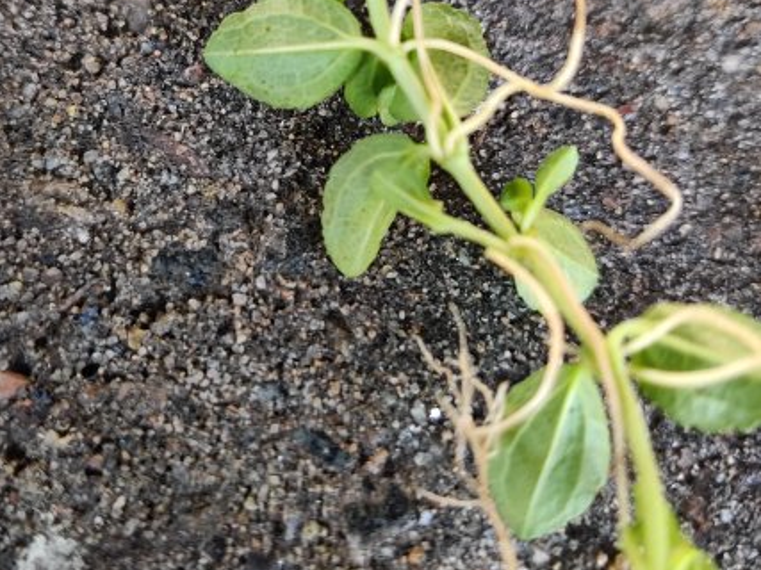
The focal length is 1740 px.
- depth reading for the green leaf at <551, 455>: 134 mm.
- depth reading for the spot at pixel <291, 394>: 154 mm.
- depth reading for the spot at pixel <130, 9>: 168 mm.
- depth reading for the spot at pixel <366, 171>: 148 mm.
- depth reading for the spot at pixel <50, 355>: 151 mm.
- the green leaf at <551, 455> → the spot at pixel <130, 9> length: 61 mm.
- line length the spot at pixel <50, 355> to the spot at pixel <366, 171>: 32 mm.
